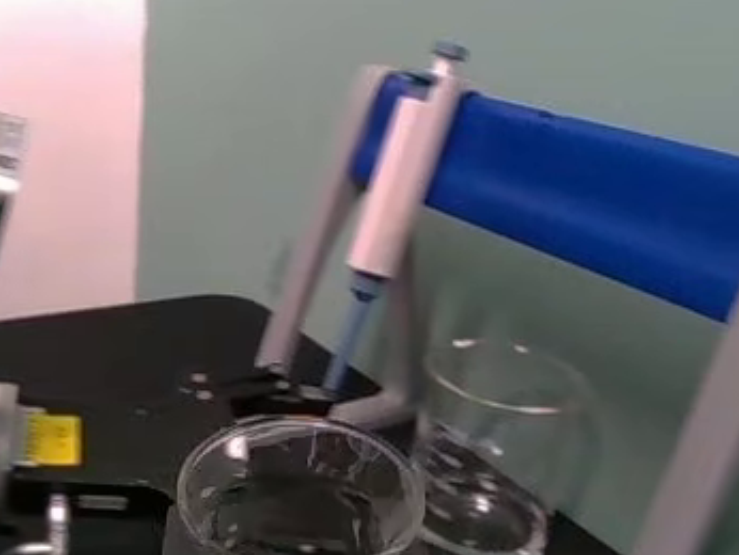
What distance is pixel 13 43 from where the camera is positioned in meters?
0.928

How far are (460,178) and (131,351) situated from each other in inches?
14.22

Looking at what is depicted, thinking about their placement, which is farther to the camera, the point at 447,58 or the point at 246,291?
the point at 246,291

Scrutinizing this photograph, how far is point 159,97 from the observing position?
3.311 feet

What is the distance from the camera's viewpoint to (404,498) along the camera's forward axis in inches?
6.54

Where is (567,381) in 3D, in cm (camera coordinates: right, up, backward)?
(11.5, -6.1, -51.9)

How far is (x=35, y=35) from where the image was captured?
36.99 inches

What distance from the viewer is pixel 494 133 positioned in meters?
0.474

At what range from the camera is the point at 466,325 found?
652 millimetres

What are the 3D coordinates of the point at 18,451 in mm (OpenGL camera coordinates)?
(-139, -70, -319)

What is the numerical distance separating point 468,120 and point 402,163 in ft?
0.146

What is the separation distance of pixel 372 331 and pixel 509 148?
0.302 meters

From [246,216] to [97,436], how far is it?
55.5 centimetres

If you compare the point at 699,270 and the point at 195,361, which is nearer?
the point at 699,270

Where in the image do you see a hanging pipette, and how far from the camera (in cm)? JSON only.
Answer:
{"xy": [387, 212], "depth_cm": 48.9}

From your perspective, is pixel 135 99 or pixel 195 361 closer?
pixel 195 361

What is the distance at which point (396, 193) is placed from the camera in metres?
0.488

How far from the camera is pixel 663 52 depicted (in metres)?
0.501
